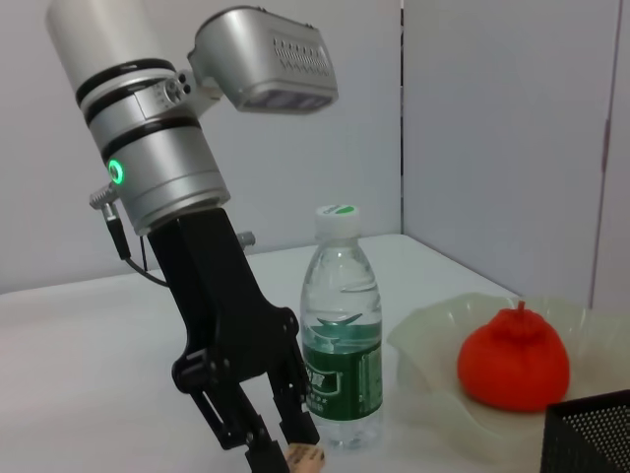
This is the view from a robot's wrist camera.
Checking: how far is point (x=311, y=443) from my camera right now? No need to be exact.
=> 14 in, roughly.
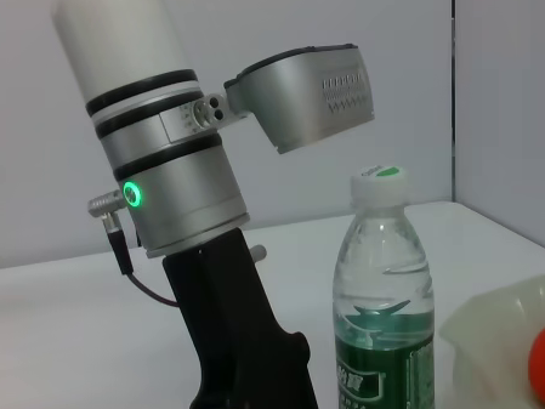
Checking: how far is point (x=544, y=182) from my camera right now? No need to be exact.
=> 29 in, roughly.
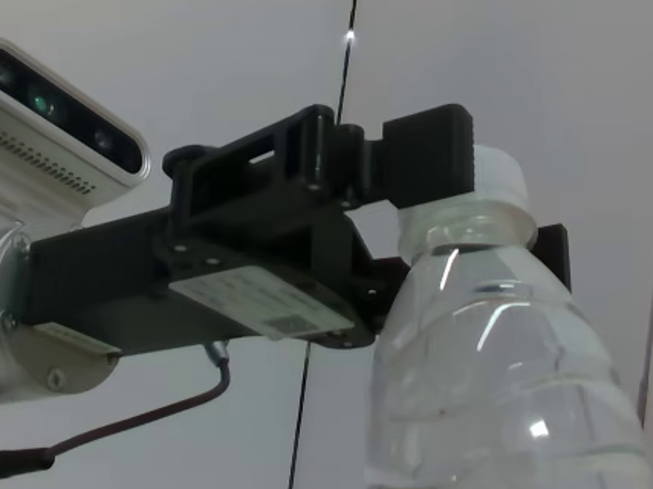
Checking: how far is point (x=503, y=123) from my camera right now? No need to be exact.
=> 28 in, roughly.
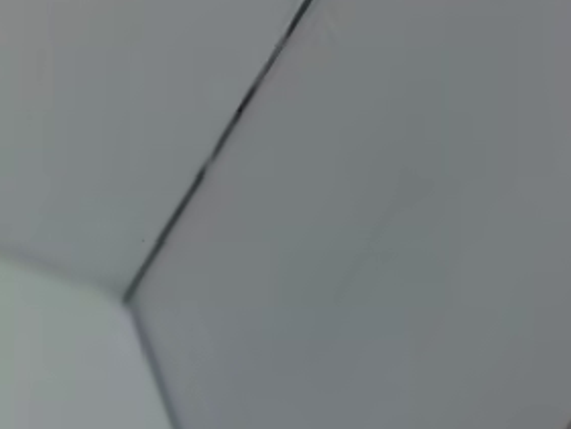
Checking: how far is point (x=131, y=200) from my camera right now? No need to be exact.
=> 35 in, roughly.
